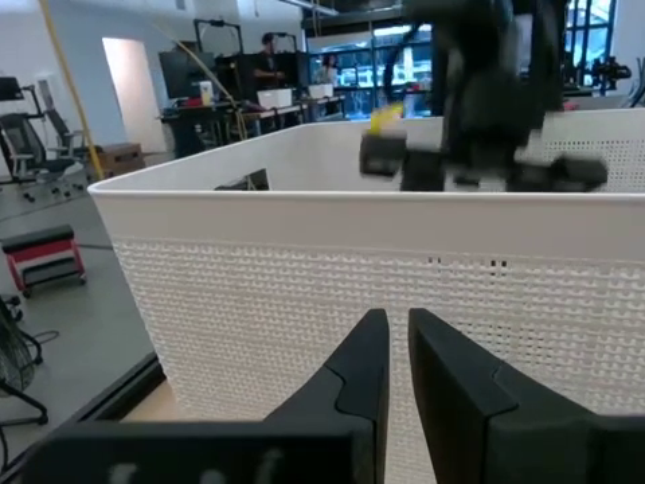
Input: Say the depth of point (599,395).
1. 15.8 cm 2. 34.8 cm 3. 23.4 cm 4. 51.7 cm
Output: 1
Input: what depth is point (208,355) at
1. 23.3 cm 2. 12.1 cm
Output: 1
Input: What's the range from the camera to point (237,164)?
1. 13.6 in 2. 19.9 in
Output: 1
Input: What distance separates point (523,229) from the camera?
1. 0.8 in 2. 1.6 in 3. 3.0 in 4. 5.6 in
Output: 4
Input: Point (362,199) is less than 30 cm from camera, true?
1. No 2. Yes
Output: 2
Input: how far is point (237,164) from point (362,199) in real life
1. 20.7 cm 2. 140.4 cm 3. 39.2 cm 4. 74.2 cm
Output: 1
